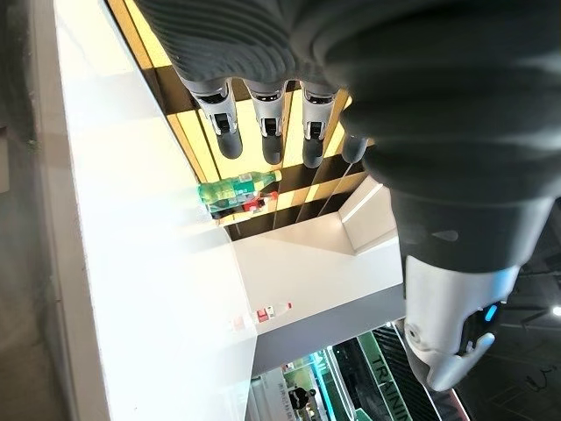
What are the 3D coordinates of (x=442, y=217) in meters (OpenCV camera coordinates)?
(0.037, -0.002, 0.066)

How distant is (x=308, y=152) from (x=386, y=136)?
4.80 inches

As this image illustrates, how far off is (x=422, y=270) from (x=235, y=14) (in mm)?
82

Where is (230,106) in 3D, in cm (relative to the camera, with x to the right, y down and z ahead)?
(-2.7, -5.9, 13.4)

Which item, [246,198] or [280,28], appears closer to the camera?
[280,28]

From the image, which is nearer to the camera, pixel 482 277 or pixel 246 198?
pixel 482 277

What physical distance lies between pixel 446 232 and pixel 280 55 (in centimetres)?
6.3

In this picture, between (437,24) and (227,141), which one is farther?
(227,141)

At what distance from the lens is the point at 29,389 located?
0.123 metres

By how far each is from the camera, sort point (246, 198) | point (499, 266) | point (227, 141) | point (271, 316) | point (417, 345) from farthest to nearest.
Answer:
point (271, 316) > point (246, 198) > point (227, 141) > point (417, 345) > point (499, 266)

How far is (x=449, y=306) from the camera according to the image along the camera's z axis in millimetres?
84

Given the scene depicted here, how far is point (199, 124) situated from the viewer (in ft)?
2.050

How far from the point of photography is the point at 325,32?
0.055 metres

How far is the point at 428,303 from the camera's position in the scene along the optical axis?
87 mm

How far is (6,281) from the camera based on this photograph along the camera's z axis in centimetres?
13.3

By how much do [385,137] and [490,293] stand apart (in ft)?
0.176

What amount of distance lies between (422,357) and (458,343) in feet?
0.055

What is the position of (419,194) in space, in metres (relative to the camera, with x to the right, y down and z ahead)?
(0.031, -0.008, 0.064)

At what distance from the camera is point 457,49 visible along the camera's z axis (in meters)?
0.045

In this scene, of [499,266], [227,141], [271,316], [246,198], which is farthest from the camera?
[271,316]

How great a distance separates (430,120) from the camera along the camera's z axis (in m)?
0.053

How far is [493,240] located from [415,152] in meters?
0.029

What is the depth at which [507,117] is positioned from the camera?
0.158ft
